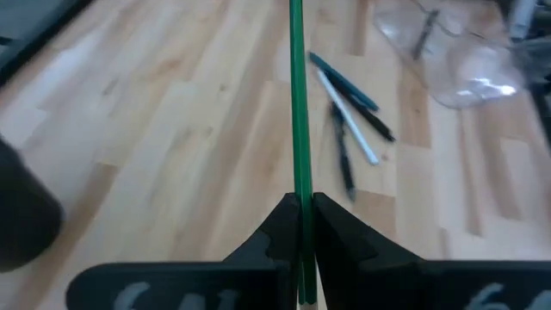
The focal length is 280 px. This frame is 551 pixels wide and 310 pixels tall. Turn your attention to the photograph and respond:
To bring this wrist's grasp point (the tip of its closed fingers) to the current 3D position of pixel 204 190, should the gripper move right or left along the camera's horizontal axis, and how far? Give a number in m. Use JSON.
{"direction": "left", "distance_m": 0.091}

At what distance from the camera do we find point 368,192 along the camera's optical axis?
30.8 cm

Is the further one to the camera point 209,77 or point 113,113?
point 209,77

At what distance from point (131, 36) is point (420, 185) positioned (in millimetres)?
479

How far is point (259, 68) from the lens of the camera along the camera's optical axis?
41.2cm

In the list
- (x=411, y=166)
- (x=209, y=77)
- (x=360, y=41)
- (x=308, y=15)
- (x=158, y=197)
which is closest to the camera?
(x=158, y=197)

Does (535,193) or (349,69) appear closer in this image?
(535,193)

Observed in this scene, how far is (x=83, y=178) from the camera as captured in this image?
0.312 m

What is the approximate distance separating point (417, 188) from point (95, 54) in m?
0.490

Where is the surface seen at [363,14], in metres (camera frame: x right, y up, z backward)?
(0.151, 0.253, -0.488)

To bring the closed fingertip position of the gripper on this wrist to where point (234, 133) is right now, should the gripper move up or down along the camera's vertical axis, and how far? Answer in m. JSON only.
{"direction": "up", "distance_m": 0.050}

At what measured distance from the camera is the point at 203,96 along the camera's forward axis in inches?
14.99

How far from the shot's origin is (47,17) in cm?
44.4

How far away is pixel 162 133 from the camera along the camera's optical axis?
347 millimetres

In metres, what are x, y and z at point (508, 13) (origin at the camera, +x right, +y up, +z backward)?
(0.396, 0.249, -0.475)

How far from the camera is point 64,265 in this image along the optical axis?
26.3 cm

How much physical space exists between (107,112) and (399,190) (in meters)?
0.377

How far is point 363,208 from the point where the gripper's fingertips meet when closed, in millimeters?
209

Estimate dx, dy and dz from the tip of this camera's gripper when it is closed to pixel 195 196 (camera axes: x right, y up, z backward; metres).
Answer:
(-0.100, -0.023, -0.193)

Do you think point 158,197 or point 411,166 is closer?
point 158,197

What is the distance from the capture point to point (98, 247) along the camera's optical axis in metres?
0.272

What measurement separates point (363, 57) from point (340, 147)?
178mm

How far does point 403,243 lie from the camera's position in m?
0.279

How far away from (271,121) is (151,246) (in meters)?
0.196

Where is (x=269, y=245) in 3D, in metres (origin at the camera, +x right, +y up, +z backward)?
(-0.002, -0.020, -0.065)

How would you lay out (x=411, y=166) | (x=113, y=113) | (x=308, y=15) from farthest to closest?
(x=308, y=15) → (x=113, y=113) → (x=411, y=166)

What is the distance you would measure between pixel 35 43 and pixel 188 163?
334 mm
